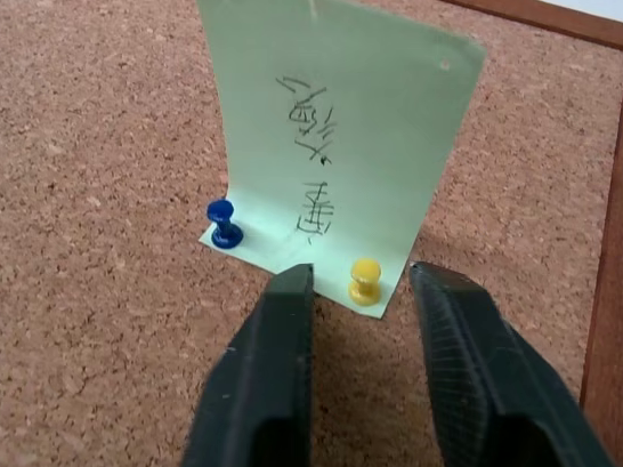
> Find a green note. Give the pixel, then the depth in mm.
(346,135), 88 millimetres
> Looking at this photo, what's the depth of the spot at pixel (484,258)?
Approximately 115 millimetres.
> At which pixel can you see the yellow pushpin, and how far away, in mm?
(365,282), 99 millimetres
